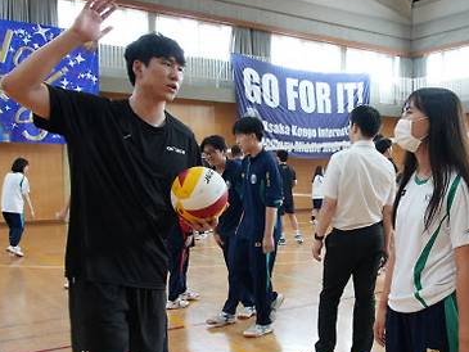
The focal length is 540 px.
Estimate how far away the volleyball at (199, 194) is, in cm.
228.7
